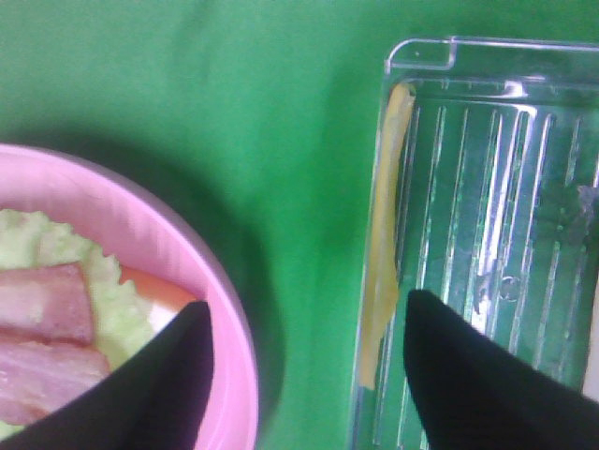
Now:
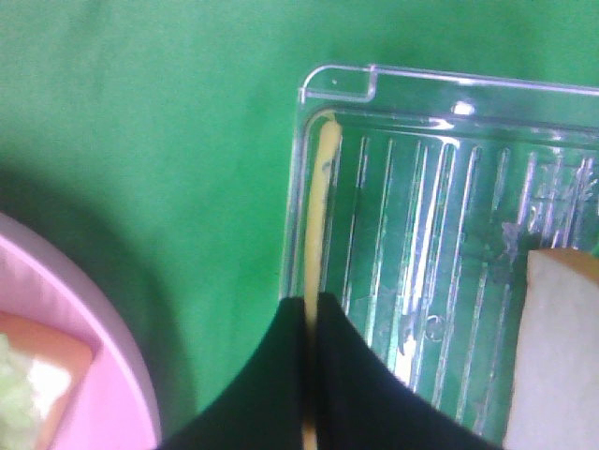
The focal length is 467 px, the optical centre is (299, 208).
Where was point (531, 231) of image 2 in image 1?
out of view
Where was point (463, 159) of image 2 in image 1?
[538, 126]
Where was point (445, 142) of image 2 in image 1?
[519, 110]
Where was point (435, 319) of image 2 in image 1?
[510, 280]
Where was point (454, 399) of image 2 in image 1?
[529, 358]
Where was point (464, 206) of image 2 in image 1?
[539, 171]
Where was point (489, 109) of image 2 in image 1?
[566, 74]
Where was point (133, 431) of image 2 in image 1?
[235, 370]
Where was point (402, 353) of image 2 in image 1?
[478, 312]
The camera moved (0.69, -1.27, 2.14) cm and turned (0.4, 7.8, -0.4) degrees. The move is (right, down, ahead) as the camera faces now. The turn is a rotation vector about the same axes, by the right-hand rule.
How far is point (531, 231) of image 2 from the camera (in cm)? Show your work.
Match in image 1: out of view, so can't triangulate
Depth by eye ≈ 19.1 cm
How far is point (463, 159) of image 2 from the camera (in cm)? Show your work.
Match in image 1: (538, 126)
Lens distortion: small
Without the rotation = (538, 126) rotated by (-0.4, -7.8, 0.4) degrees = (463, 135)
Parallax in y = 135 - 159 = -24 px
Pixels from centre = 135 - 208 = -73 px
Depth = (focal length · move down - pixels from centre · move ahead) / parallax = (467 · (-1.27) - (-73) · 2.14) / (-24) = (-593.09 - (-156.22)) / (-24) = -436.87 / (-24) = 18.2 cm
